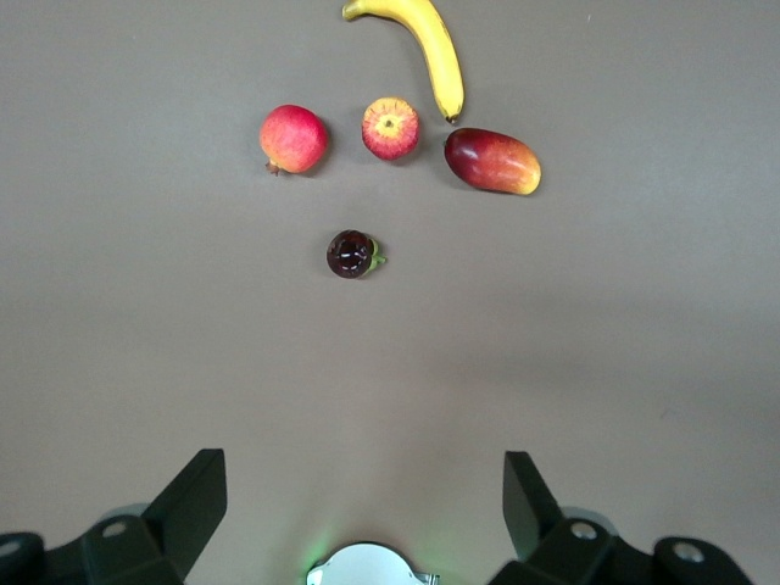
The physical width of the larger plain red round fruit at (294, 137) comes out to 8 cm.
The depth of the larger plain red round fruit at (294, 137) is 55 cm.
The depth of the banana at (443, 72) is 56 cm.
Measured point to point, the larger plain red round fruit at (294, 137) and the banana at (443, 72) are 19 cm apart.
